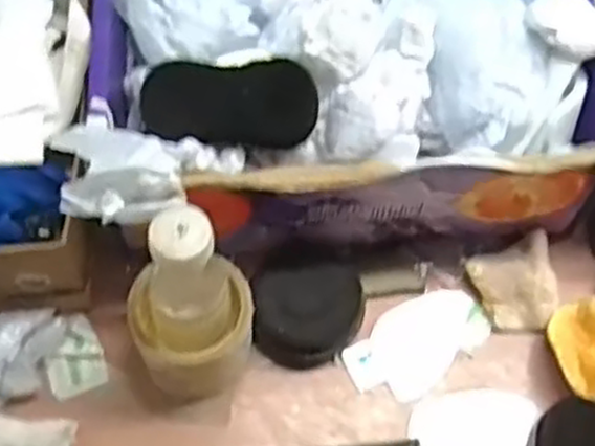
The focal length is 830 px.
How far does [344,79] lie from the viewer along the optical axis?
0.614 metres

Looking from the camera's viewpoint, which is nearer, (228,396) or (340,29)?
(340,29)

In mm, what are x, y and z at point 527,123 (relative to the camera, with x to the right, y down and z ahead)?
(179, -78, 640)

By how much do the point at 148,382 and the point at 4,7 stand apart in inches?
12.95

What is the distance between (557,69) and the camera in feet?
2.080

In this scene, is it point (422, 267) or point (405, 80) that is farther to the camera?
point (422, 267)

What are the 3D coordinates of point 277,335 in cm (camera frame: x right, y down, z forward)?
(-1.6, 8.7, 65.2)

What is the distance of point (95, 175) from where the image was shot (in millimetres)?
540

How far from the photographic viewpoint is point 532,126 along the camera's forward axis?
25.28 inches

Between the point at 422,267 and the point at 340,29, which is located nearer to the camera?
the point at 340,29

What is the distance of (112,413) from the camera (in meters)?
0.648

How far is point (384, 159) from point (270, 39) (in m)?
0.139

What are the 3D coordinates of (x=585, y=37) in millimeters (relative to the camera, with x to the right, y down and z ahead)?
(217, -140, 616)

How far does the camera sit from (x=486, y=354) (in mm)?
677

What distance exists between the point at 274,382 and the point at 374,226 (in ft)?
0.489

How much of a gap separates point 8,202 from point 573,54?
436mm

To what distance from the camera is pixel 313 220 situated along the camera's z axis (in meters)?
0.648

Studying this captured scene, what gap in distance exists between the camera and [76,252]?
2.110 ft

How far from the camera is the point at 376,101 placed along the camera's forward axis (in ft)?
1.947

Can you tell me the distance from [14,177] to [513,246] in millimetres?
411

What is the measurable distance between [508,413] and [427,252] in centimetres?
14.7
